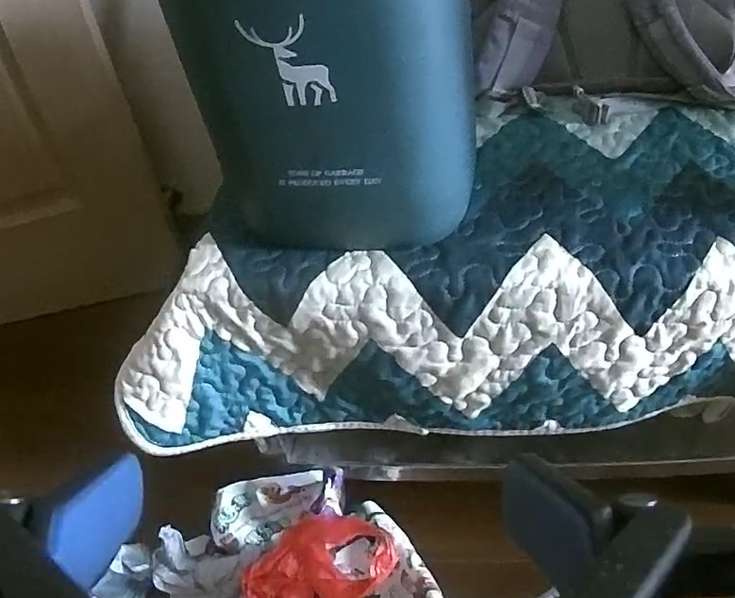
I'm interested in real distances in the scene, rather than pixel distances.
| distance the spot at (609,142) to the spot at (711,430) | 34 cm |
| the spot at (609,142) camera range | 63 cm |
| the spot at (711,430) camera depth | 69 cm |
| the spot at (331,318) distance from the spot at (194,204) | 70 cm |
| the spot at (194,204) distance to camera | 118 cm |
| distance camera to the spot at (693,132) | 62 cm |
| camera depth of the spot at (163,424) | 62 cm |
